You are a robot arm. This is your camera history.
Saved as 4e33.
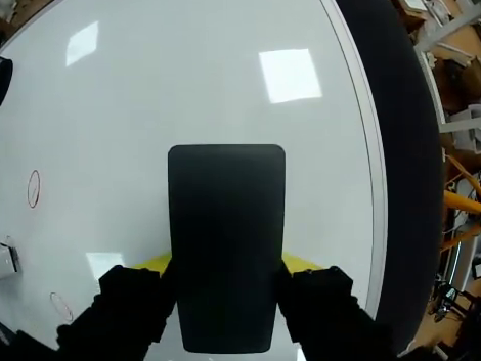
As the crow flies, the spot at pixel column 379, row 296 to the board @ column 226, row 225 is 19.6 cm.
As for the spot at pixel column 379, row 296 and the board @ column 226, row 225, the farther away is the spot at pixel column 379, row 296.
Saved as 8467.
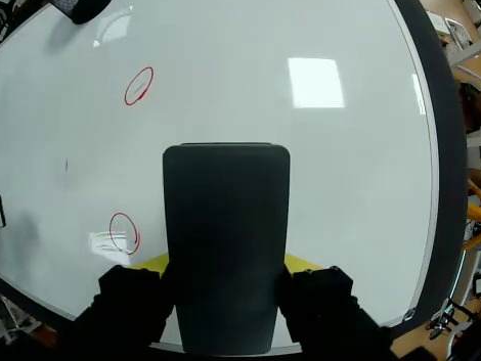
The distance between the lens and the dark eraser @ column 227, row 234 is 8.3 cm.
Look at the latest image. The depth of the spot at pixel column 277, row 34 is 18.2 cm.
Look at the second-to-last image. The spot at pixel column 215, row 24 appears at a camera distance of 14.4 cm.
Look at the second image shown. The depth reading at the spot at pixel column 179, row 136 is 19.0 cm.
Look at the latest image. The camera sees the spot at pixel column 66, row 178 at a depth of 19.6 cm.
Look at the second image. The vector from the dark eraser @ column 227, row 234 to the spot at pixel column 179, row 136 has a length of 13.4 cm.
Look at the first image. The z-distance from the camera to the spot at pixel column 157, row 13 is 14.2 cm.
